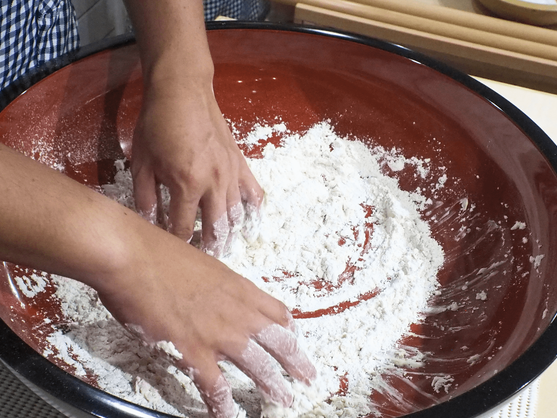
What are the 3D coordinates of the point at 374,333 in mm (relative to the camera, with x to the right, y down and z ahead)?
(102, 133, 630)

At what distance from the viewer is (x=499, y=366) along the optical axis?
51 cm

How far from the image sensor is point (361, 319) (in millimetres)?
652

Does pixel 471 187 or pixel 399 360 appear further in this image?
pixel 471 187

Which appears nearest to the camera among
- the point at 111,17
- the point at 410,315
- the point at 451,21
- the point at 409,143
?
the point at 410,315

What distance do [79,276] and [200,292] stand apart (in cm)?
9

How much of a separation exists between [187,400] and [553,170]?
435 millimetres

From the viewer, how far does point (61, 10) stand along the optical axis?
32.9 inches

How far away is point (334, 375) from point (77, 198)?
1.02 ft

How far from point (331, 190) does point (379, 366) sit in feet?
0.88

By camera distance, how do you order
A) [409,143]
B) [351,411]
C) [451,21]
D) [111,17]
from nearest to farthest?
[351,411] → [409,143] → [451,21] → [111,17]

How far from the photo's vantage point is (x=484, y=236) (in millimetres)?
693

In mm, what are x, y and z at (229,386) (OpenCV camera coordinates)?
(-41, 148, 490)

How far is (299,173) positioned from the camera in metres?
0.81

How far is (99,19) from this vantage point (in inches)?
67.4

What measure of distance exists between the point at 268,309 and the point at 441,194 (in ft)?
1.16

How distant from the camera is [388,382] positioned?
0.58 meters

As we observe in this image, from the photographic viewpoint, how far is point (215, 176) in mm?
662

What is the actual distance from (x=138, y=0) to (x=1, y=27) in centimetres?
17

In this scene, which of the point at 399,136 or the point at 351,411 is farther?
the point at 399,136

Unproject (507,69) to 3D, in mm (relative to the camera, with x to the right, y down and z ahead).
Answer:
(467, -284, 1246)

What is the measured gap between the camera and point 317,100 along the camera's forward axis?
837mm

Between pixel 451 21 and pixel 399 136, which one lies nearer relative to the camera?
pixel 399 136
